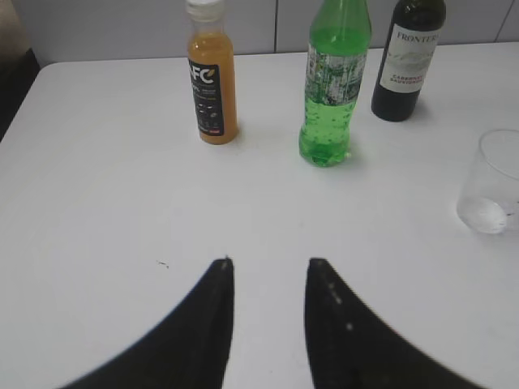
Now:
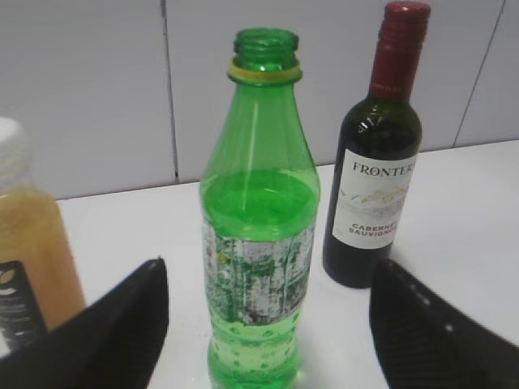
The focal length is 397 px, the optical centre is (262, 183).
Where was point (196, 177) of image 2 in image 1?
[286, 49]
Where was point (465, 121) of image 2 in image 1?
[514, 21]
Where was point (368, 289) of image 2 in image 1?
[399, 122]
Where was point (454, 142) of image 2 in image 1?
[502, 39]
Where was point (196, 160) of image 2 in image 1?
[291, 36]
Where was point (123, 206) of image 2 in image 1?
[242, 63]
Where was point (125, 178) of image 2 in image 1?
[241, 46]
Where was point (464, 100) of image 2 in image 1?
[515, 3]
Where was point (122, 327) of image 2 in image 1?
on the gripper
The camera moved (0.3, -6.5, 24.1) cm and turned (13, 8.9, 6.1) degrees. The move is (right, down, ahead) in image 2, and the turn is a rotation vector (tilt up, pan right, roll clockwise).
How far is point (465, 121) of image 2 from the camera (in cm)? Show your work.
Same point in image 1: (514, 21)
Lens distortion: small
With the camera's turn undone = (514, 21) rotated by (-13, -8.9, -6.1) degrees = (411, 108)
Disparity in x = 411 - 465 = -54 px
Pixels from centre = 411 - 262 = 149 px
Depth = (focal length * move right - pixels from centre * move ahead) / disparity = (397 * 0.3 - 149 * 24.1) / (-54) = (119.1 - 3590.9) / (-54) = -3471.8 / (-54) = 64.3 cm
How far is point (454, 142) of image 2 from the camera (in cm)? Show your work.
Same point in image 1: (502, 39)
Lens distortion: small
With the camera's turn undone = (502, 39) rotated by (-13, -8.9, -6.1) degrees = (404, 123)
Disparity in x = 404 - 454 = -50 px
Pixels from centre = 404 - 262 = 142 px
Depth = (focal length * move right - pixels from centre * move ahead) / disparity = (397 * 0.3 - 142 * 24.1) / (-50) = (119.1 - 3422.2) / (-50) = -3303.1 / (-50) = 66.1 cm
